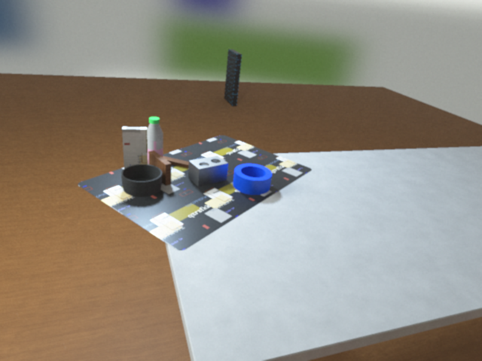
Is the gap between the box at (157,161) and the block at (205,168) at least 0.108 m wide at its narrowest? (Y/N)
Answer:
N
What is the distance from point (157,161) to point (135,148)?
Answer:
About 0.071 m
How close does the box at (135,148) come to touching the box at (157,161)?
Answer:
About 0.011 m
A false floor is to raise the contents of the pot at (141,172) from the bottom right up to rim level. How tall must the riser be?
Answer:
About 0.045 m
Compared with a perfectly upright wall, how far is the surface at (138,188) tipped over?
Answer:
About 3°
